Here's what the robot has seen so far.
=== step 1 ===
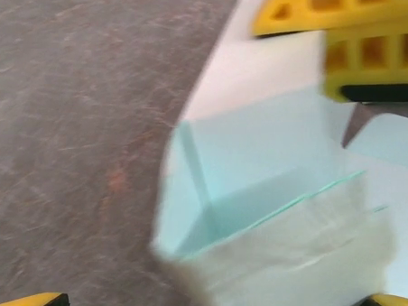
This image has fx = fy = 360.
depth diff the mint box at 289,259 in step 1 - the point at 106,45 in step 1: -24.5 centimeters.
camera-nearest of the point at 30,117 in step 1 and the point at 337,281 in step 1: The point at 337,281 in step 1.
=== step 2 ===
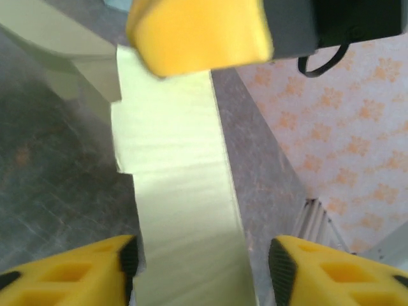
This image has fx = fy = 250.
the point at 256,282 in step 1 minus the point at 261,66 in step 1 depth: -3.2 centimeters.
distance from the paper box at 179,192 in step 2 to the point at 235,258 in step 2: 3.0 centimeters.
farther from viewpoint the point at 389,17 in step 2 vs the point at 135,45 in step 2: The point at 389,17 in step 2.
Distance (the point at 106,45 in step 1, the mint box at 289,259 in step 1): 29.0 centimeters.
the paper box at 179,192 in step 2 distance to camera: 7.8 centimeters.
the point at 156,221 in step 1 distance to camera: 20.0 centimeters.
